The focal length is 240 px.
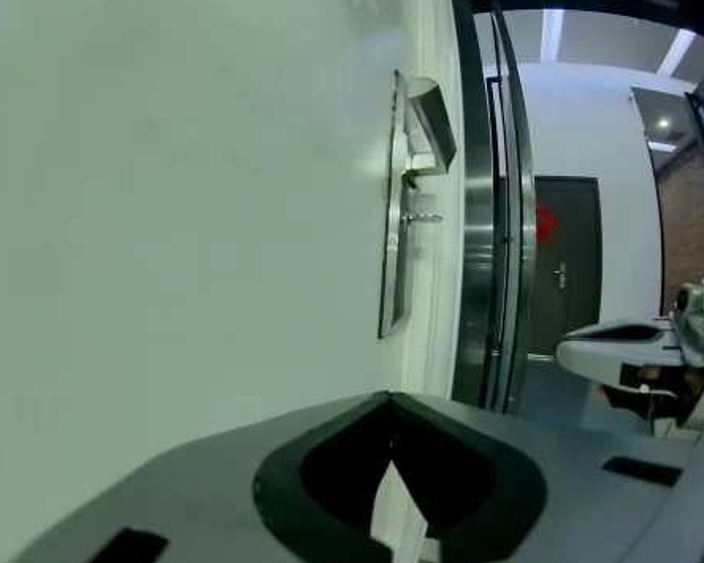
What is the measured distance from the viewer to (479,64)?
52.5 centimetres

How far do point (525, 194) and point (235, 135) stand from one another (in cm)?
67.5

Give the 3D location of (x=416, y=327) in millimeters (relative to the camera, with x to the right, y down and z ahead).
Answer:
(86, 63, 313)

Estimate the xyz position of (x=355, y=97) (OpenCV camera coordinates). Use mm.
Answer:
(-1, -165, 182)

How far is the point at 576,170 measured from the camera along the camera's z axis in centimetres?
212.1

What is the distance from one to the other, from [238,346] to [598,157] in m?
4.123

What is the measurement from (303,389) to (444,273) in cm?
26.0

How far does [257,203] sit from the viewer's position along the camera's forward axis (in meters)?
0.122

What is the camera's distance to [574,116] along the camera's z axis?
205.0cm

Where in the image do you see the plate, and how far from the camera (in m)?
[394, 205], 0.247 m

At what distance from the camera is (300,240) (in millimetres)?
151

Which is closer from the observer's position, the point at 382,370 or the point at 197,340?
the point at 197,340

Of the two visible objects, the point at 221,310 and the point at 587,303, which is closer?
the point at 221,310

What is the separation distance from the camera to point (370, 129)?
20.7 centimetres

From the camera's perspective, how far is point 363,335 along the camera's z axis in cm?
22.6

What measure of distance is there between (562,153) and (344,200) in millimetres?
3787

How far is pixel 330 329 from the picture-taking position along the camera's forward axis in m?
0.183

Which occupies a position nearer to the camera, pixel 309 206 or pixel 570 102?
pixel 309 206
